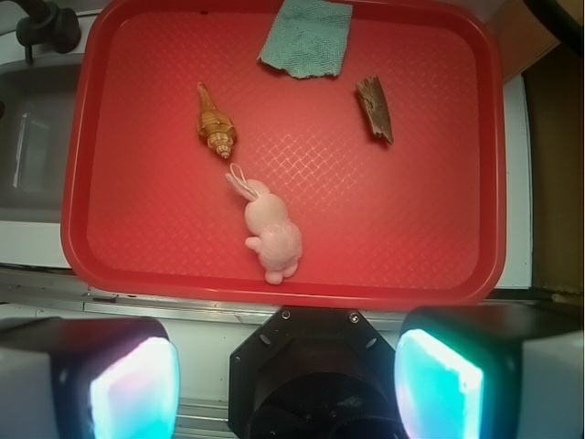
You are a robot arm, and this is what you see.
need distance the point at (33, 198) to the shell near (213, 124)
roughly 20.2 cm
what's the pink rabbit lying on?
a red tray
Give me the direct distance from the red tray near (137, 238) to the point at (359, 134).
roughly 23.0 cm
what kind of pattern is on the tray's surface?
a fine crisscross texture
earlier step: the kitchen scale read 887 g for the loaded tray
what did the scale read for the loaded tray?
887 g
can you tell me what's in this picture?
a red tray holding a pink bunny figure, a brown spiral shell, a piece of wood or bark and a teal cloth, with the gripper's glowing parts at the bottom.
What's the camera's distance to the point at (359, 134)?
roughly 28.2 cm
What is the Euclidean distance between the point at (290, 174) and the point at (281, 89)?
roughly 8.4 cm
